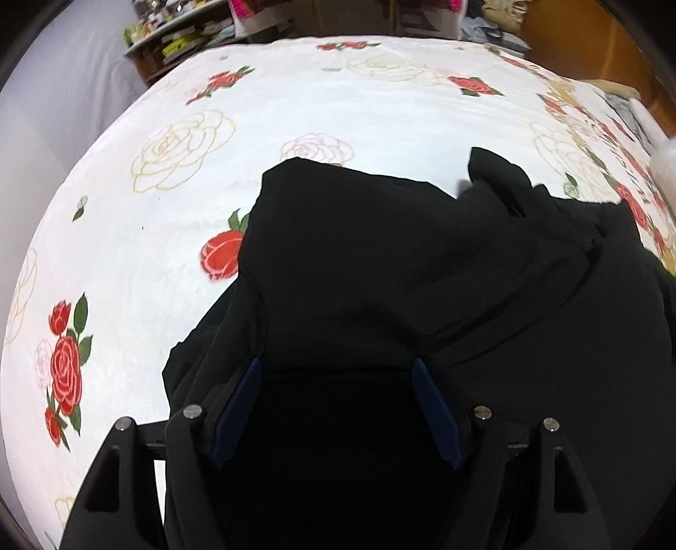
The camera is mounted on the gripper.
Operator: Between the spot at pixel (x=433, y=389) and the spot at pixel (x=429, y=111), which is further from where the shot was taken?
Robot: spot at pixel (x=429, y=111)
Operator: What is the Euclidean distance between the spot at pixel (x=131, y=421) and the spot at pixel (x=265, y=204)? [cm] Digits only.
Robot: 12.9
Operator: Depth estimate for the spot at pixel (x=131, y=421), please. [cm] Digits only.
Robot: 6.2
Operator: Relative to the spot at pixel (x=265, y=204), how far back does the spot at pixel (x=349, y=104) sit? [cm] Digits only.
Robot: 13.7
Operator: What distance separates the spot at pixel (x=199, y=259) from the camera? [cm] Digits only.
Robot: 20.3
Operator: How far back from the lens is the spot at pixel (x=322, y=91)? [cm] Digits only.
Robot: 30.3
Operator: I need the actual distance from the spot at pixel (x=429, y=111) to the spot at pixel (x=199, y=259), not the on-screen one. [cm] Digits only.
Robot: 32.2
